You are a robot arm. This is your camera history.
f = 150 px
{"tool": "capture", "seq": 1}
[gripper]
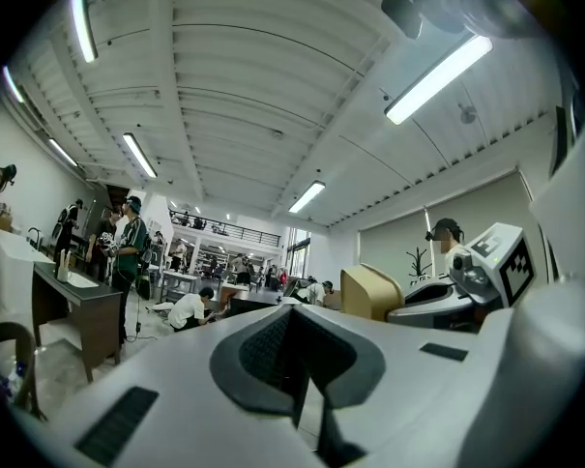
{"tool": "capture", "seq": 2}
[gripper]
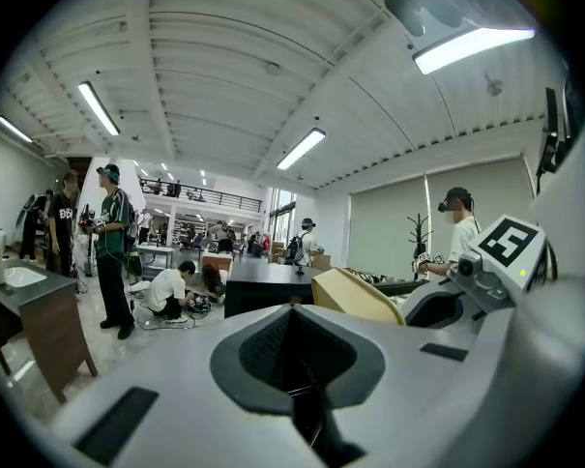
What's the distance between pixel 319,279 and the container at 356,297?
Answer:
0.08 metres
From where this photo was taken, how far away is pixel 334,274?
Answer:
0.22 metres
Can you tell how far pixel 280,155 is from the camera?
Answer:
2.57 metres
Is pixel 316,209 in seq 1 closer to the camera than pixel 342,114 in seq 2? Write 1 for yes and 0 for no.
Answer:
0
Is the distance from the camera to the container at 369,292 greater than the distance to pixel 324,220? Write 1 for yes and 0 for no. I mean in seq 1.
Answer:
0
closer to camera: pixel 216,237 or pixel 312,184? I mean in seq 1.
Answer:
pixel 312,184
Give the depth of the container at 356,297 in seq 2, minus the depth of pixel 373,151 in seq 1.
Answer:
-1.49 metres
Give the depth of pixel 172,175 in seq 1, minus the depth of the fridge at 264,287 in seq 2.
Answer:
2.25 metres
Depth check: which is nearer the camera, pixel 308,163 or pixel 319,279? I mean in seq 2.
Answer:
pixel 319,279
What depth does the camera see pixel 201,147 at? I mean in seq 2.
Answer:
2.31 metres
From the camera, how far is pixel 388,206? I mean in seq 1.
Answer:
2.58 metres
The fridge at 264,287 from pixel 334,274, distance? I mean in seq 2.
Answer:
0.16 metres
